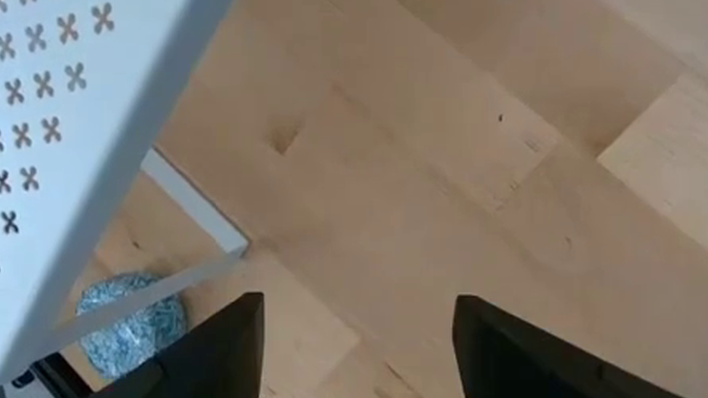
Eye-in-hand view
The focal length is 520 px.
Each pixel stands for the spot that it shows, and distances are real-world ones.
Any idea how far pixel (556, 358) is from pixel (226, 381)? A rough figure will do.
Approx. 2 in
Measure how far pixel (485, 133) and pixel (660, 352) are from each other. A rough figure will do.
Approx. 5 in
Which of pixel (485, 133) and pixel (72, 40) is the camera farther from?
Pixel (485, 133)
